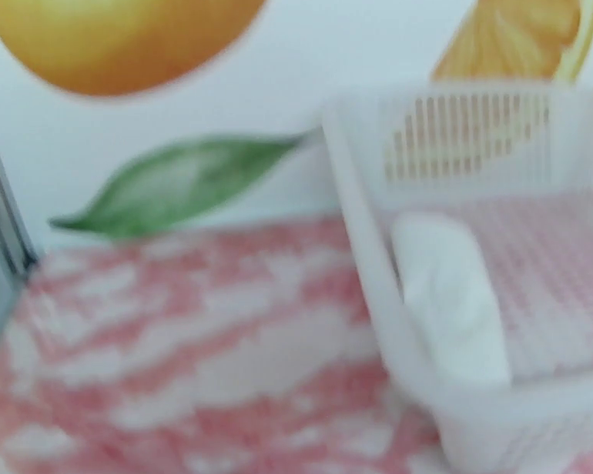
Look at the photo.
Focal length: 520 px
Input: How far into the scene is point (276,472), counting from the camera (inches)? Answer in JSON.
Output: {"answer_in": 9.8}
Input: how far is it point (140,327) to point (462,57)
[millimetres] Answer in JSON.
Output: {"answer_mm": 353}
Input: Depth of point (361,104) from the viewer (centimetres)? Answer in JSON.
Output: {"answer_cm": 42.6}
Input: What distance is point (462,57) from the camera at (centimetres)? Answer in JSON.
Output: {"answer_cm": 43.2}
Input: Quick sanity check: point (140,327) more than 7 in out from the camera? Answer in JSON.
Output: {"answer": true}
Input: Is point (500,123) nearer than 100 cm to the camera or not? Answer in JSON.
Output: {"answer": true}
